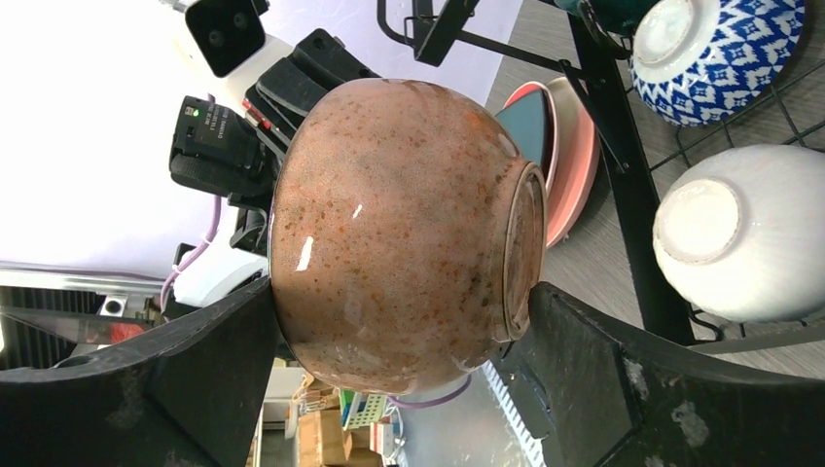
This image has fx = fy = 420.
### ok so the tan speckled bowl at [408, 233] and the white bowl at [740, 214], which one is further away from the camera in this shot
the white bowl

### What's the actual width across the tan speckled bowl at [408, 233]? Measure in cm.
9.3 centimetres

